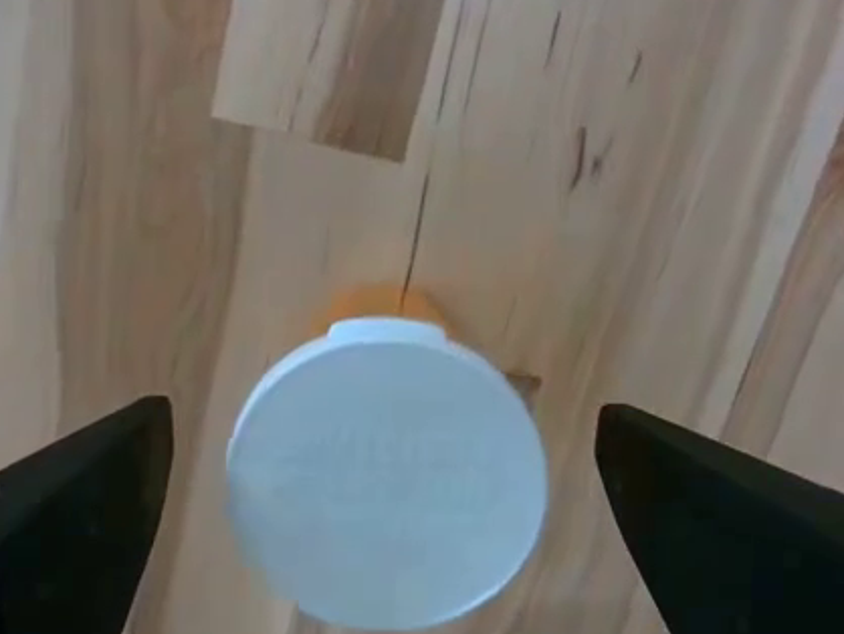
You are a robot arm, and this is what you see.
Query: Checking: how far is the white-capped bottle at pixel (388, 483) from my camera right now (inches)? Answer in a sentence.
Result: Relative to the camera, the white-capped bottle at pixel (388, 483) sits at a depth of 3.6 in.
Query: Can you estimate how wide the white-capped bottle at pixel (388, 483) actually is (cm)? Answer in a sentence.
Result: Width-wise, the white-capped bottle at pixel (388, 483) comes in at 4.4 cm.
